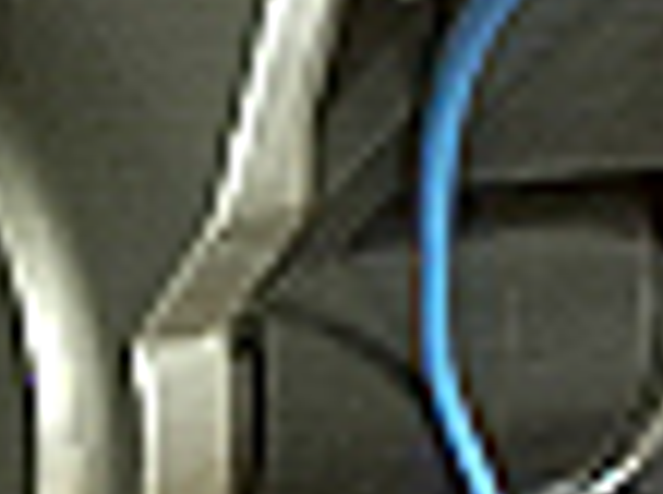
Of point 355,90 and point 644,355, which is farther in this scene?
point 644,355

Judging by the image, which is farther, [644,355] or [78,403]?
[644,355]

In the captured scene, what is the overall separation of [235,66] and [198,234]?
0.020 metres

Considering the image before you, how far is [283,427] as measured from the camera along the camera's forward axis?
15.9cm

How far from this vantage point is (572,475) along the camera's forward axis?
0.237 meters

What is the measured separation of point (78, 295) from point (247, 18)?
43mm

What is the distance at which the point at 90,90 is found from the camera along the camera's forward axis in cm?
14.5

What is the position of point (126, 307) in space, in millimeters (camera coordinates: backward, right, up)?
(-142, -27, -8)

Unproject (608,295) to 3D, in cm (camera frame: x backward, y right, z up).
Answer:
(-22.4, 5.2, -1.0)

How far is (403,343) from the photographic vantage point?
0.179 meters

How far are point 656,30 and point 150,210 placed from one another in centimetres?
7.2

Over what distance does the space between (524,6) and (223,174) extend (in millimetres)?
39

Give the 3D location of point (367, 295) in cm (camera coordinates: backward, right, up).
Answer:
(-17.1, 0.5, -0.8)

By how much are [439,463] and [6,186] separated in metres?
0.090

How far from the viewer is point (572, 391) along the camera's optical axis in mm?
219

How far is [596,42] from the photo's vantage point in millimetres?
154

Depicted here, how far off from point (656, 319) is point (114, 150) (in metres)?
0.137

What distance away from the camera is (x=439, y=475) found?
0.194 metres

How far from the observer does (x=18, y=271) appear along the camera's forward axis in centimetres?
14.6

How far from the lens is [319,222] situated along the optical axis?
144 mm
